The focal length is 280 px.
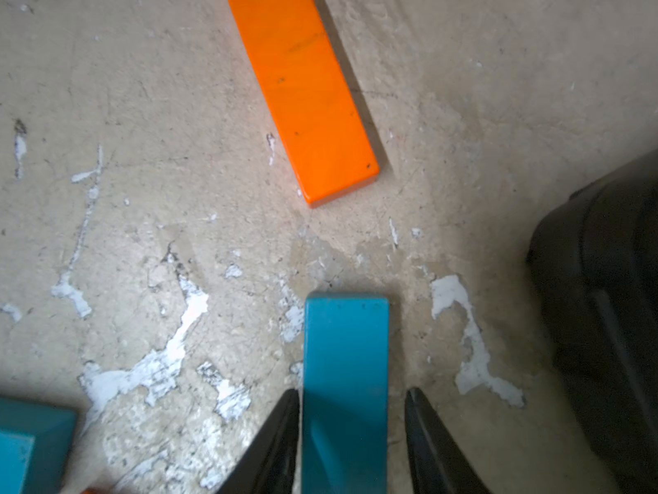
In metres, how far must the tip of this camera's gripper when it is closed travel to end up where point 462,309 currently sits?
0.057

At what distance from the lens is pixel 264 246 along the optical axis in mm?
111

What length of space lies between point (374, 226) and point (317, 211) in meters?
0.024

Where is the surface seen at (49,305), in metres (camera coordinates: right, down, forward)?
(-0.100, 0.020, 0.108)

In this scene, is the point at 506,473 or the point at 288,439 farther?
the point at 506,473

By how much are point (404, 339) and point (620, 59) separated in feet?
0.514

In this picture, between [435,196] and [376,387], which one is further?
[435,196]

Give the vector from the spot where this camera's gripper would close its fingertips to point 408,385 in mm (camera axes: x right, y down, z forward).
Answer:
(24, 2, 15)

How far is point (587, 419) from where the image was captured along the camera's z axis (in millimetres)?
94

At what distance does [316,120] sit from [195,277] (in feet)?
0.231

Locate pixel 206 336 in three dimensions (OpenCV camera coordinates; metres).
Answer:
(-0.046, 0.031, 0.109)

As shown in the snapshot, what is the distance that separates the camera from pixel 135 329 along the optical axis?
0.356 ft

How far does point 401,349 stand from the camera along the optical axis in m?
0.110

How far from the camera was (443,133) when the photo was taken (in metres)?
0.114

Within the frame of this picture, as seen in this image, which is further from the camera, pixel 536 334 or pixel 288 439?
pixel 536 334

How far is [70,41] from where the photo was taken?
0.112 meters

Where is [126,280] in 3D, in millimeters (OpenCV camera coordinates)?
(-75, 12, 109)

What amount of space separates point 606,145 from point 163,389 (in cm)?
20.9

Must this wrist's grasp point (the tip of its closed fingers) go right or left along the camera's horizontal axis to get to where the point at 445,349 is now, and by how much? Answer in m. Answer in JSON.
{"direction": "right", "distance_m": 0.040}

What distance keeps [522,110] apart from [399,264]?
85 millimetres

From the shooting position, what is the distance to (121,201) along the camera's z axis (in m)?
0.110

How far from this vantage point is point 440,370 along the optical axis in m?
0.110

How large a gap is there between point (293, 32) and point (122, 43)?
68mm

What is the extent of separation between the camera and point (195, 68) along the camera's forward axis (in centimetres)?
11.3

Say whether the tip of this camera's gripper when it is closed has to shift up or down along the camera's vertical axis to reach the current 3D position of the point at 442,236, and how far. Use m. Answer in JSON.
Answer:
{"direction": "up", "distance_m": 0.055}
